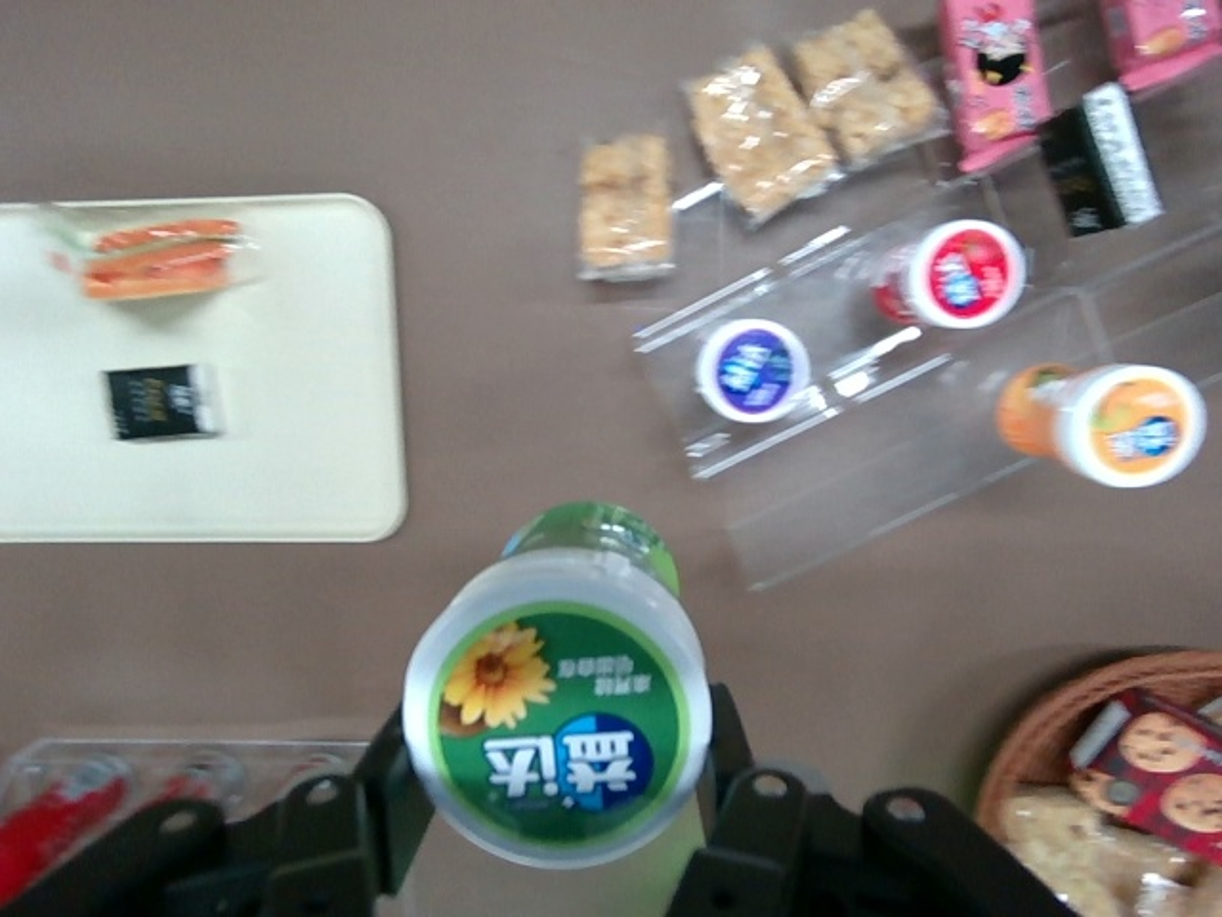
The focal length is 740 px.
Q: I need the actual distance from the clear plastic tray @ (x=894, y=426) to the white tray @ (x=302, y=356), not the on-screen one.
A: The real-world distance between the clear plastic tray @ (x=894, y=426) and the white tray @ (x=302, y=356) is approximately 46.0 cm.
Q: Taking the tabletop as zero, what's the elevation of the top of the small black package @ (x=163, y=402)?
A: The top of the small black package @ (x=163, y=402) is 3.0 cm above the tabletop.
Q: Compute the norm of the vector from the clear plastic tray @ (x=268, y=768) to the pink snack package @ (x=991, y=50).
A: The clear plastic tray @ (x=268, y=768) and the pink snack package @ (x=991, y=50) sit about 75.5 cm from each other.
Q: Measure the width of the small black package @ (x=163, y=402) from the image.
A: The estimated width of the small black package @ (x=163, y=402) is 5.4 cm.
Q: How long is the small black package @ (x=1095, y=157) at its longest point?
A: Lengthwise, the small black package @ (x=1095, y=157) comes in at around 6.9 cm.
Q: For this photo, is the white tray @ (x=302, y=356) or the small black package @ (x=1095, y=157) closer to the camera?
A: From the camera's viewpoint, the closer of the white tray @ (x=302, y=356) and the small black package @ (x=1095, y=157) is the small black package.
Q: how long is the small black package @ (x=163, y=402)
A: Lengthwise, the small black package @ (x=163, y=402) comes in at around 7.5 cm.
